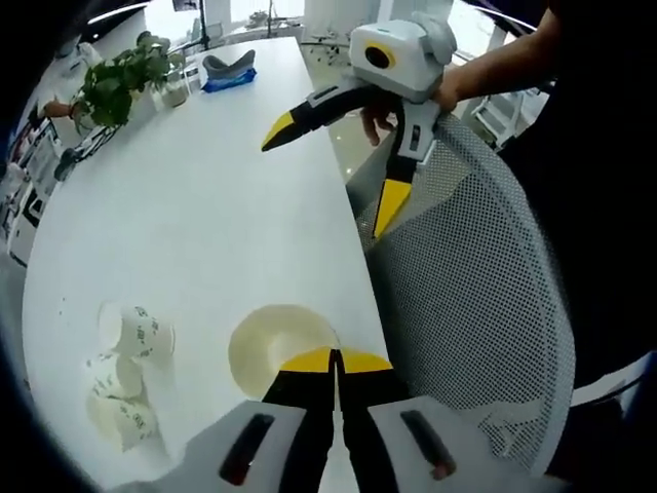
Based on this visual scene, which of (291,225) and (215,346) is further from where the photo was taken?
(291,225)

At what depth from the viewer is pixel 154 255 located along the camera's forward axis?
0.24m

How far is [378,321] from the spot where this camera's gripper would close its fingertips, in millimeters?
128

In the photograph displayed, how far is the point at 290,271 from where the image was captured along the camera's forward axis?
0.25m

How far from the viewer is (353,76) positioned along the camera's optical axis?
17.3cm

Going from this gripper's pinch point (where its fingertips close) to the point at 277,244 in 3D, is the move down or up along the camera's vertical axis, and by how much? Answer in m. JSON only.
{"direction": "up", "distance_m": 0.052}

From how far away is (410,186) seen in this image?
0.16m

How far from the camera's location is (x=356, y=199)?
320mm

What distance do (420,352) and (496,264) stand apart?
0.480ft

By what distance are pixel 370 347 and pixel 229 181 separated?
1.019 ft

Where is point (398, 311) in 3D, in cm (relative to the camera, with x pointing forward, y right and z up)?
(28.4, 9.2, -9.1)

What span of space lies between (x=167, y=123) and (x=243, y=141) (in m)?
0.32

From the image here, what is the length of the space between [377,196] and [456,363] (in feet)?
0.80

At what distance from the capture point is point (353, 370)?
8.7cm

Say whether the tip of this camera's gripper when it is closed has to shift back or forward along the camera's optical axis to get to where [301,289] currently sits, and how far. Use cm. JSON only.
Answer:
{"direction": "forward", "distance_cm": 11.9}

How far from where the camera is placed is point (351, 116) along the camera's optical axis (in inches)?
74.70

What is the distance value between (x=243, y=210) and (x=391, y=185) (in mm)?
210

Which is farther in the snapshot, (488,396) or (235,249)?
(235,249)

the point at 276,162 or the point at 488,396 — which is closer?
the point at 488,396

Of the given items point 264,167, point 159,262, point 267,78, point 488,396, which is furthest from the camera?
point 267,78

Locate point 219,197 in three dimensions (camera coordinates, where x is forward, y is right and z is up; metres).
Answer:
(0.292, -0.172, 0.073)

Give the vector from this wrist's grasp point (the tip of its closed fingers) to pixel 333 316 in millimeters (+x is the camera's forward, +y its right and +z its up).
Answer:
(108, 3, -28)

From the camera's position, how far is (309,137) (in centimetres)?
37.5

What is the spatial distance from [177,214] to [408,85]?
1.125 feet

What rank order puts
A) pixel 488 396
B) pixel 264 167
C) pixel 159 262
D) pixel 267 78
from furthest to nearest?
pixel 267 78 > pixel 264 167 > pixel 159 262 > pixel 488 396

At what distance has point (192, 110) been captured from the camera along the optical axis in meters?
0.43

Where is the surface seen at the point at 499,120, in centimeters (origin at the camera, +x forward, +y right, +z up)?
(121.3, 142.7, 107.4)
